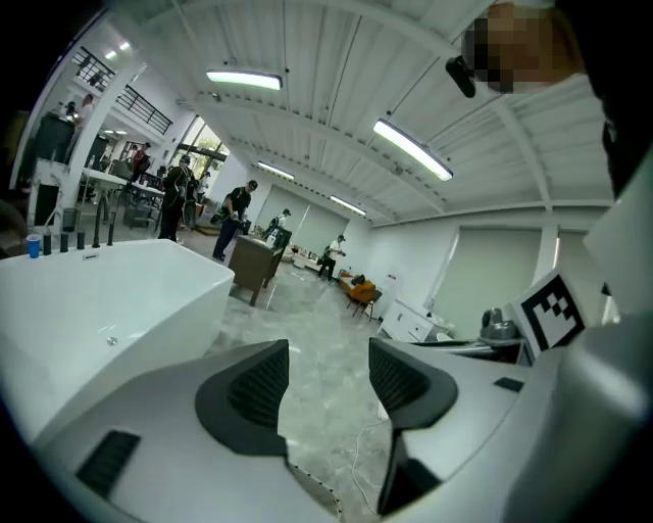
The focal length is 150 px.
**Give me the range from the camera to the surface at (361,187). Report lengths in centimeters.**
381.1 centimeters

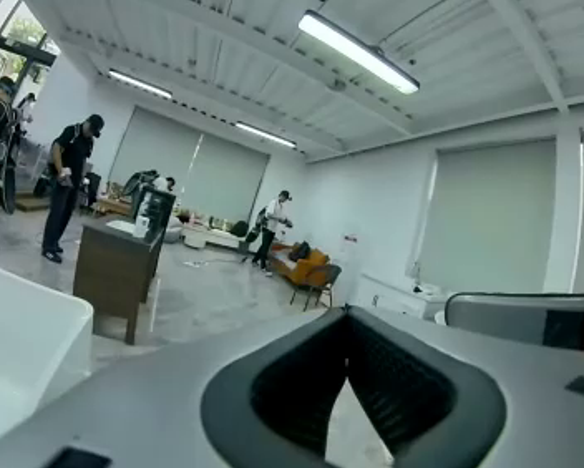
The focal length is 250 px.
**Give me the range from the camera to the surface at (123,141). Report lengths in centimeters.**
439.8 centimeters

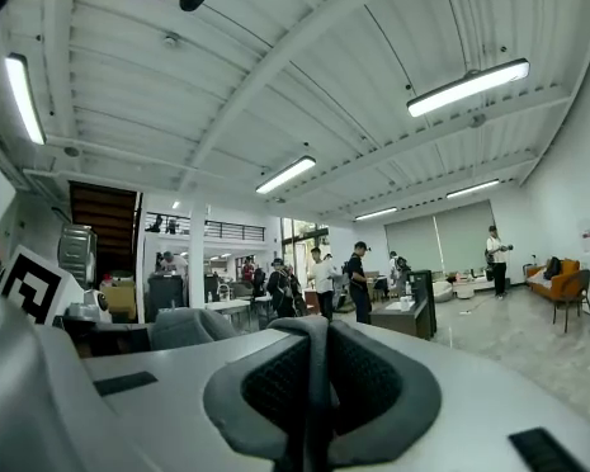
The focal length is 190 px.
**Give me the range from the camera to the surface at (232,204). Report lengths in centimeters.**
398.9 centimeters

